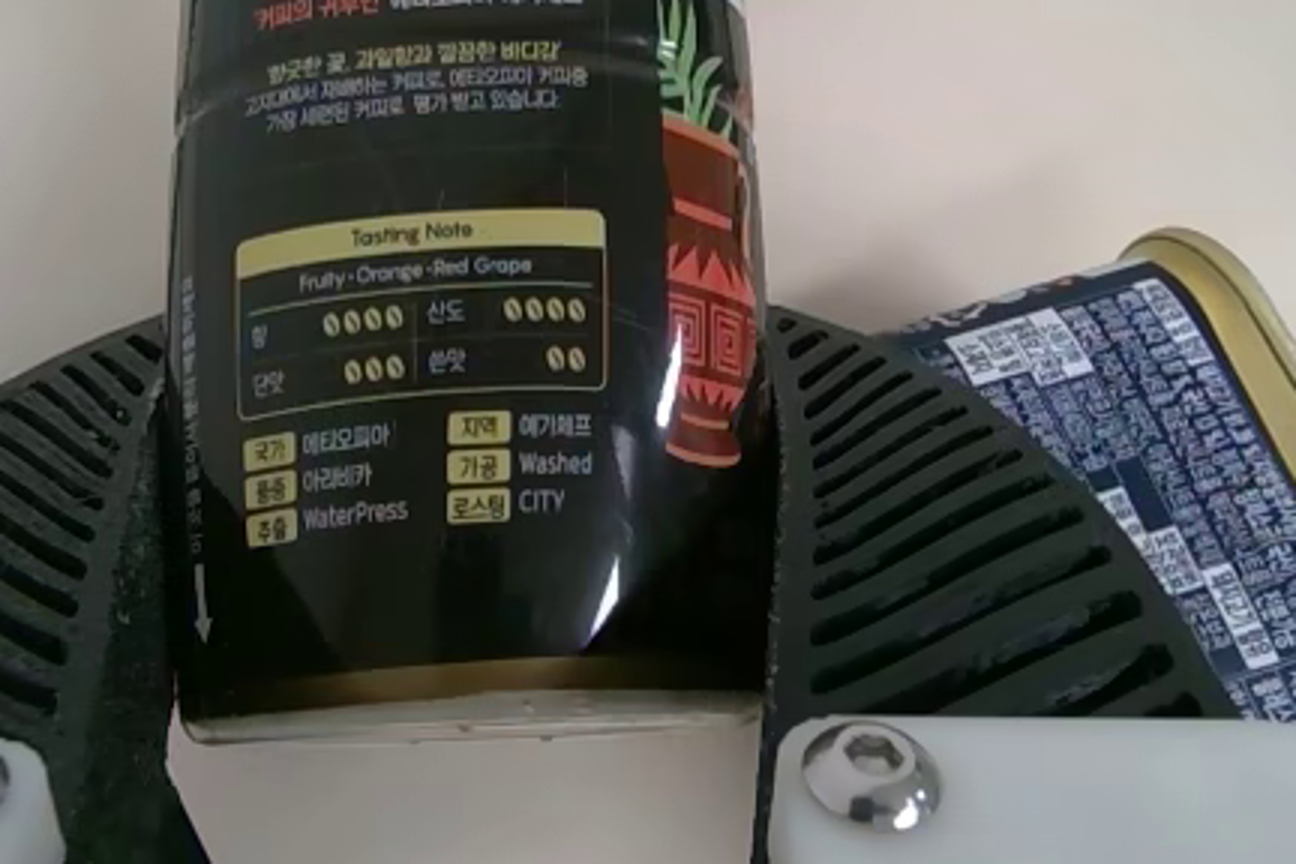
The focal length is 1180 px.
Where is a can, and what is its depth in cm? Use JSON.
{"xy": [466, 391], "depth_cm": 9.6}
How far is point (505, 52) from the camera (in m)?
0.102
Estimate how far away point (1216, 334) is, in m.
0.143
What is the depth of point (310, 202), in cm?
10.1
